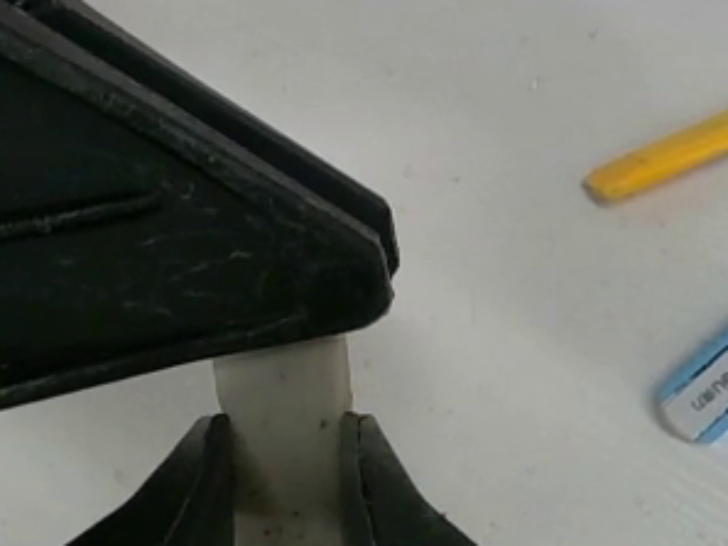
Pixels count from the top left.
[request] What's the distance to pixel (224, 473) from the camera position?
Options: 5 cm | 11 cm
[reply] 11 cm
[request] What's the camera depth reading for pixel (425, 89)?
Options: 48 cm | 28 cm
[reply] 28 cm
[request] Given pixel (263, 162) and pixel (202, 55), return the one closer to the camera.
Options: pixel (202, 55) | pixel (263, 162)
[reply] pixel (263, 162)
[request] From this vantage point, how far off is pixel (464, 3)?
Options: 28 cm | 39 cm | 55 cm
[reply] 28 cm
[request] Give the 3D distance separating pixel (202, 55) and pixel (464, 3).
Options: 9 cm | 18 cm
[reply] 9 cm
